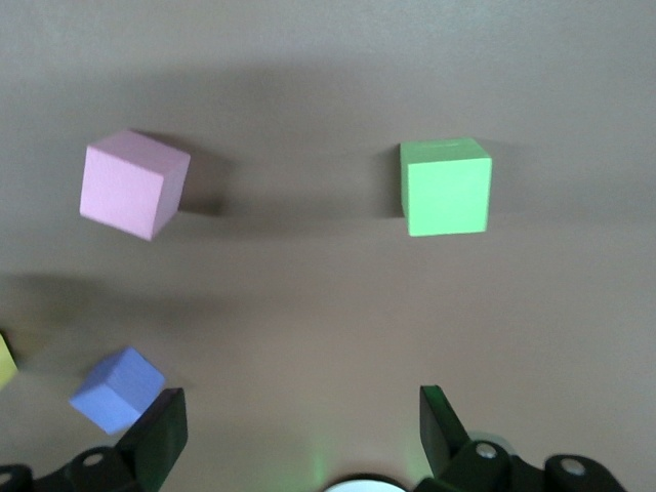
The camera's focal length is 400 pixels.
If a line-scan sensor read this frame column by column starting from the right edge, which would it capture first, the green block at x=445, y=173 or the pink block at x=135, y=174? Return JSON. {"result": "the green block"}
If image x increased to the left instead, would the x of the green block at x=445, y=173 minus the x of the pink block at x=135, y=174 be negative or positive? Return JSON. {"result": "negative"}
